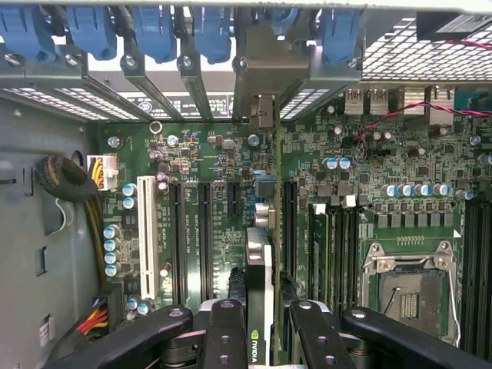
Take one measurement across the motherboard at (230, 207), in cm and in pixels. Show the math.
Actual size ≈ 27.5 cm
Edge pixels: (104, 198), (465, 226)
Size in pixels = √((465 − 104)² + (226 − 198)²) = 362 px
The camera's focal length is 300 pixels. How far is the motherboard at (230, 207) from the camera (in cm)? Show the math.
Depth = focal length × actual size ÷ size in pixels = 300 × 27.5 ÷ 362 = 22.8 cm
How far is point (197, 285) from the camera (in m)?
0.23
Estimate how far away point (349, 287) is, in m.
0.23
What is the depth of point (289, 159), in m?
0.22
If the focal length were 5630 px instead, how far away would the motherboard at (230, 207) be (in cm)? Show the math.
Depth = focal length × actual size ÷ size in pixels = 5630 × 27.5 ÷ 362 = 427.7 cm
